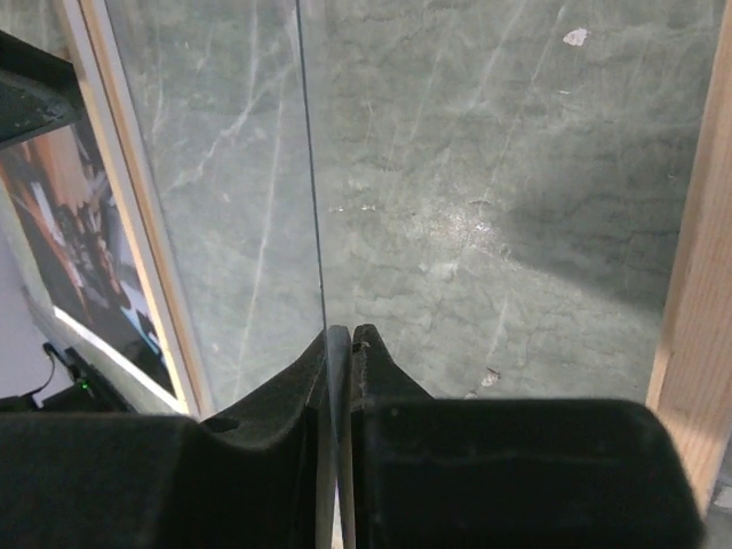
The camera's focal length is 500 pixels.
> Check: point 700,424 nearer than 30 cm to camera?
yes
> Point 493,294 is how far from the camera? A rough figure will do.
about 17 cm
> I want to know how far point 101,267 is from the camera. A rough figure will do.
about 46 cm
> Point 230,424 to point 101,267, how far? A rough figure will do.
about 45 cm
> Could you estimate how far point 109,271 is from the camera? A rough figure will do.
about 44 cm
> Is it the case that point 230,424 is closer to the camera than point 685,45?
yes
